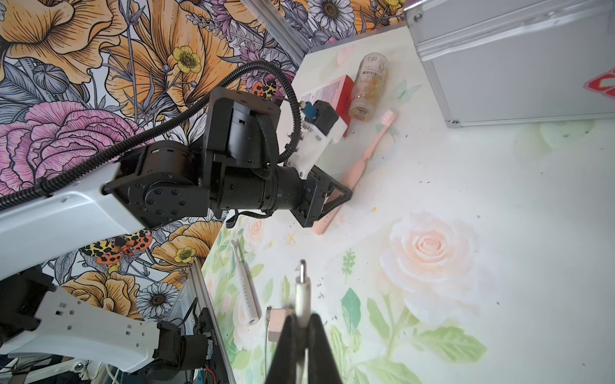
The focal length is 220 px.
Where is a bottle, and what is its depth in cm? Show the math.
Pixel: (366, 95)
Edges: (354, 82), (382, 90)
Size in pixels = sqrt((382 - 354)^2 + (90 - 82)^2) = 29 px
Physical size: about 5.3 cm
Distance from the camera = focal length * physical size / size in pixels = 220 * 5.3 / 29 = 40.2 cm
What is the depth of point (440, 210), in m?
0.263
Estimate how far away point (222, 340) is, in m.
0.487
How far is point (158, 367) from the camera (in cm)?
39.1
